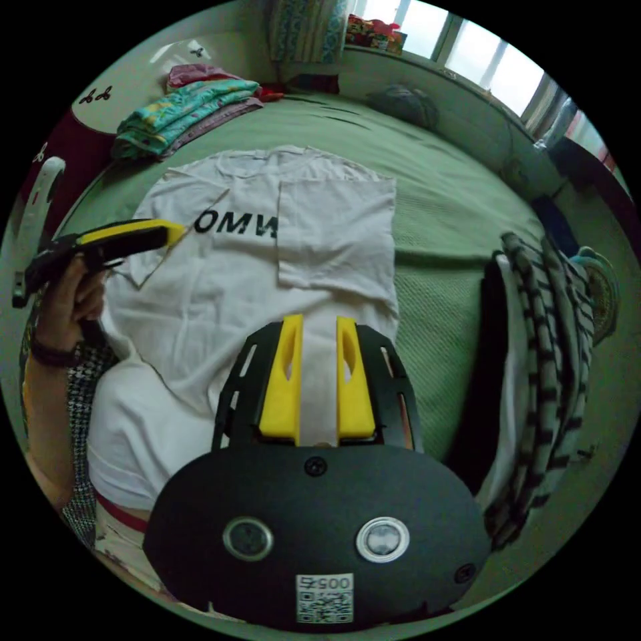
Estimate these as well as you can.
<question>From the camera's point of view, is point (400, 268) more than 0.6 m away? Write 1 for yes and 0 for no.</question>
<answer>0</answer>
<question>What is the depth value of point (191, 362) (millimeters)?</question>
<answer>188 mm</answer>
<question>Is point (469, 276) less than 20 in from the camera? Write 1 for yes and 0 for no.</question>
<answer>1</answer>
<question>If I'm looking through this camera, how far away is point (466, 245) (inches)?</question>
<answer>11.1 in</answer>
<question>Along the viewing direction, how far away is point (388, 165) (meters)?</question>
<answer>0.324 m</answer>
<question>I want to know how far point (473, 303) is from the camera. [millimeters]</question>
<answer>241 mm</answer>
